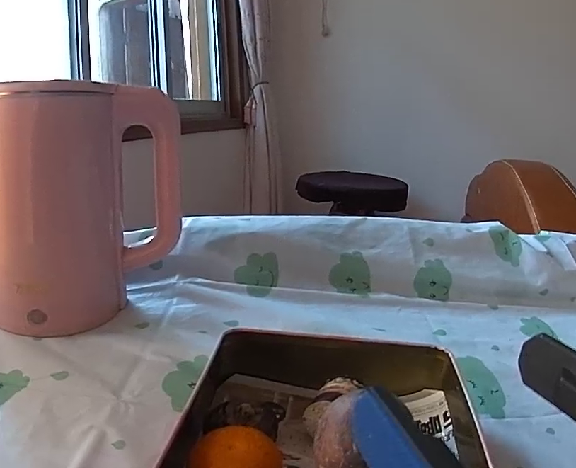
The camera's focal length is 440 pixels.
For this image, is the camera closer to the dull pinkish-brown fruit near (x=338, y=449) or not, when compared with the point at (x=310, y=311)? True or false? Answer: True.
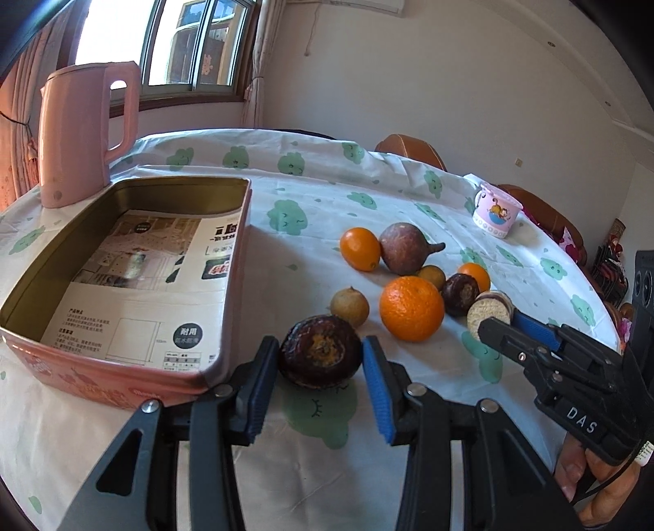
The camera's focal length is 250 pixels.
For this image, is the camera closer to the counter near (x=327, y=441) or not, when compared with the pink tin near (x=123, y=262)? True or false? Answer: True.
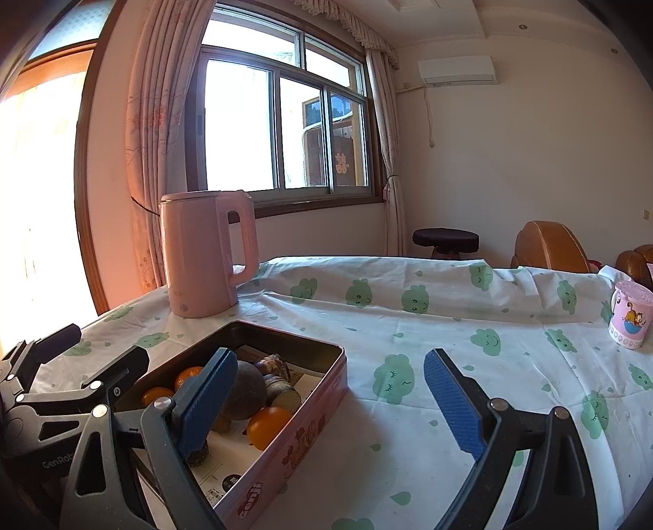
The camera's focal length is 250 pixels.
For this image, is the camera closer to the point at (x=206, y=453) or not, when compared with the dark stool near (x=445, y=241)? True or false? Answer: True.
